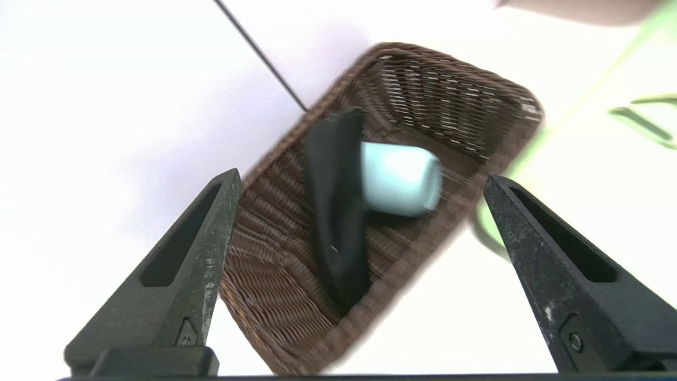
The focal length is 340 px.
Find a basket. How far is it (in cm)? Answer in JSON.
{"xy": [440, 105], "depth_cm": 34.4}
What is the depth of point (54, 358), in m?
0.341
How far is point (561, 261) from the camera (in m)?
0.079
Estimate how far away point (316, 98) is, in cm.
35.9
